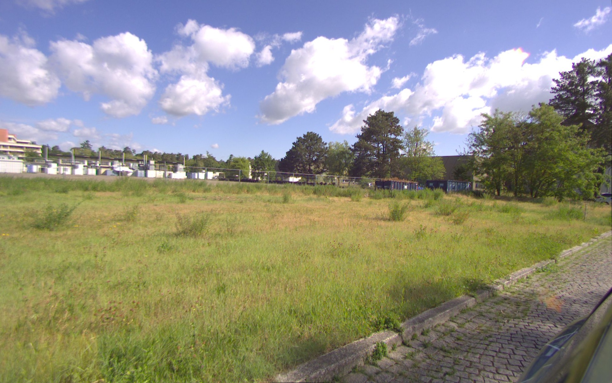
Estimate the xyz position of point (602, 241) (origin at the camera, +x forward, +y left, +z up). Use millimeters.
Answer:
(9998, -9495, -1629)

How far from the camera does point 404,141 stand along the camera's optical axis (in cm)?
7116

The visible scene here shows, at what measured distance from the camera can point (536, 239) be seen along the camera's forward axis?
25.7ft

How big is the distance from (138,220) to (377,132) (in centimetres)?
6965

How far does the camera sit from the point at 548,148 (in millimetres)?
31807

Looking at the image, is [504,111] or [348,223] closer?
[348,223]

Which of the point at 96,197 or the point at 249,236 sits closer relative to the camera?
the point at 249,236

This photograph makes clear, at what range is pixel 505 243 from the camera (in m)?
7.69

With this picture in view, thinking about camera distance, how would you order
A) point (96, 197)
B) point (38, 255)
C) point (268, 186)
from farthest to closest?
1. point (268, 186)
2. point (96, 197)
3. point (38, 255)

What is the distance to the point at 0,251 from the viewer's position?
5.14 m

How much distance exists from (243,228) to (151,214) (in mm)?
3830

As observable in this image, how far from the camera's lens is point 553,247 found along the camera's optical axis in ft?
24.0

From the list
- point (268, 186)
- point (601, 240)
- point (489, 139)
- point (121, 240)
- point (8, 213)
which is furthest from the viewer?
point (489, 139)

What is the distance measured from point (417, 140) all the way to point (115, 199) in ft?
228

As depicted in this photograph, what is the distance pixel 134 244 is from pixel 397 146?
73.1 m

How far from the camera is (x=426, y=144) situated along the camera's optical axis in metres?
69.2

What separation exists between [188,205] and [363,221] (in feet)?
25.3

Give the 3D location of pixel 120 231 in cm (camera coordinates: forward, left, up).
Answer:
(763, 436, -102)

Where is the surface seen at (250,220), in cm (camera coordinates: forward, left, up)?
(1010, 163, -101)

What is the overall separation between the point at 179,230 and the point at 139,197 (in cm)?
1140

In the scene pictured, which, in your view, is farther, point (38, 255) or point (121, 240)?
point (121, 240)

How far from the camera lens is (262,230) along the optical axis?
29.2 ft

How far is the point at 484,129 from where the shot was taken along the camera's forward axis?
3664cm
